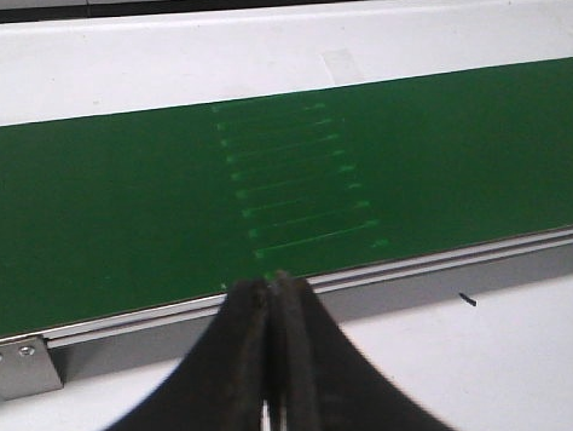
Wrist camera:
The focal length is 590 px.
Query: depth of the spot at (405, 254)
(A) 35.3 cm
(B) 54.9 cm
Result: A
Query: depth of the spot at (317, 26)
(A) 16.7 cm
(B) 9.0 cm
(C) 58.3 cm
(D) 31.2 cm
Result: C
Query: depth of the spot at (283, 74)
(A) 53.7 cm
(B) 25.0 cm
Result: A
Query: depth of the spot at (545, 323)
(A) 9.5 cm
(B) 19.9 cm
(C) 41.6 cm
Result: C
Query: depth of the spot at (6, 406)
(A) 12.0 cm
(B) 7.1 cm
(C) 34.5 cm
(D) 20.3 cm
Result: C
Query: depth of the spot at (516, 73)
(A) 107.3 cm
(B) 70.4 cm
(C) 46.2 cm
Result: C
